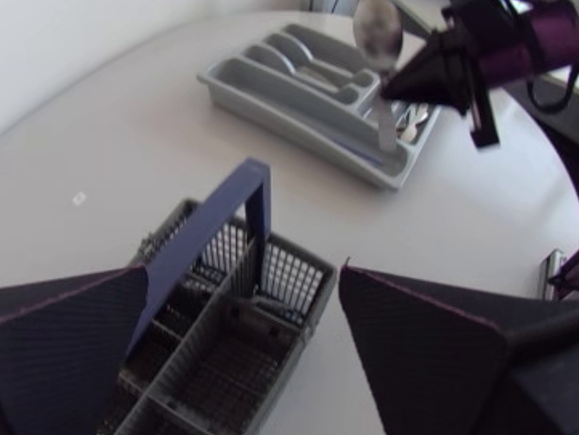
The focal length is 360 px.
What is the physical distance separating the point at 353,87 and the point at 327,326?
0.388 metres

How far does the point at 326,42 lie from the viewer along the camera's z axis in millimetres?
670

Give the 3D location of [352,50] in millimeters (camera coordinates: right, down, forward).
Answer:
(130, -321, 652)

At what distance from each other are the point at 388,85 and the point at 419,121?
309 millimetres

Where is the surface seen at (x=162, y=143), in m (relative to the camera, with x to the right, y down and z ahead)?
(-0.191, -0.111, 0.519)

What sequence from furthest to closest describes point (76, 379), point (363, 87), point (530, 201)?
point (363, 87) > point (530, 201) > point (76, 379)

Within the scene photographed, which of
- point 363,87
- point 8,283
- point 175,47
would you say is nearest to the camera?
point 8,283

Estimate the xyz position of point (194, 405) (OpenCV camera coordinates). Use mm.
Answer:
(-85, 186, 313)

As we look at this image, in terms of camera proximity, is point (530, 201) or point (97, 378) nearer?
point (97, 378)

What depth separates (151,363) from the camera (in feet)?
1.011

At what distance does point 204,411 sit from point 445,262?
33.5cm

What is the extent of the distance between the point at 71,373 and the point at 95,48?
74.8 centimetres

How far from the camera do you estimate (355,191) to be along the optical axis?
1.639 feet

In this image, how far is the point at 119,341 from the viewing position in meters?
0.089

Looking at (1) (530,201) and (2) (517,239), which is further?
(1) (530,201)

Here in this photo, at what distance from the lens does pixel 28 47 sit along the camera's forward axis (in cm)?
47.1

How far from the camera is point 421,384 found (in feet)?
0.240

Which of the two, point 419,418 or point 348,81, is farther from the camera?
point 348,81

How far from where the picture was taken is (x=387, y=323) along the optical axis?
0.089 m

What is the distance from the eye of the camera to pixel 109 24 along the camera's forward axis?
1.994ft

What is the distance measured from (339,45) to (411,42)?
280 millimetres

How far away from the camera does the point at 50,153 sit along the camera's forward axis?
48.8cm

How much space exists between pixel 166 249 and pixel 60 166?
0.425 m
